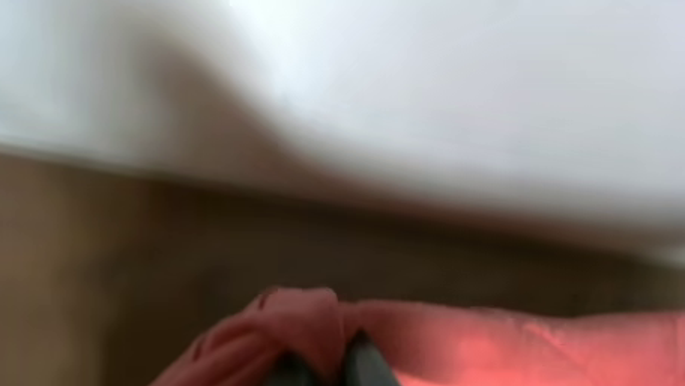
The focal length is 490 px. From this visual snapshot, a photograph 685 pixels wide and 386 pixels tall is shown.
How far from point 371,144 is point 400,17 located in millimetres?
140

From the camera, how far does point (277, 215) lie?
1.609 feet

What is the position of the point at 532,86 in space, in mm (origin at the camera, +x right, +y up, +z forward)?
(138, 78, 356)

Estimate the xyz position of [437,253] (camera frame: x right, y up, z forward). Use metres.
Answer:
(0.107, -0.068, 0.557)

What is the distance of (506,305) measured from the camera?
22.42 inches

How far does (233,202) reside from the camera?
47.6 centimetres

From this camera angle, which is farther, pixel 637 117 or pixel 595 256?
pixel 595 256

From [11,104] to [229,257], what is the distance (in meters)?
0.214

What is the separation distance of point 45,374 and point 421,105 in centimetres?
34.4

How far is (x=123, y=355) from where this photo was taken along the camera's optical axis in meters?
0.382

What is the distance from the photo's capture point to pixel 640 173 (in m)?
0.479

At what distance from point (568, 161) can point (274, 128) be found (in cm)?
27.1

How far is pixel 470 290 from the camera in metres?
0.556

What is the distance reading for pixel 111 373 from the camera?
37.4 centimetres

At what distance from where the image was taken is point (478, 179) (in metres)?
0.476

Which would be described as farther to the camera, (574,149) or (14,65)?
(574,149)

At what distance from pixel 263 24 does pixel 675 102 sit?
0.319 metres

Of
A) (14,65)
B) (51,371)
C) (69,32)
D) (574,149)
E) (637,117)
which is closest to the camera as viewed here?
(69,32)

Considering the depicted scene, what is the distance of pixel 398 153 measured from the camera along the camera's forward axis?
431 mm

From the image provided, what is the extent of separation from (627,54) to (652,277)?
501 millimetres

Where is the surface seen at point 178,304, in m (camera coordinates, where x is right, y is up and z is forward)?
(-0.141, -0.095, 0.416)

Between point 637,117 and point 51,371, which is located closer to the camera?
point 51,371

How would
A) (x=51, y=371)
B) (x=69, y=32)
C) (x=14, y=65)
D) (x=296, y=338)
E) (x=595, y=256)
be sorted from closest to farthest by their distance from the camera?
(x=296, y=338)
(x=69, y=32)
(x=14, y=65)
(x=51, y=371)
(x=595, y=256)
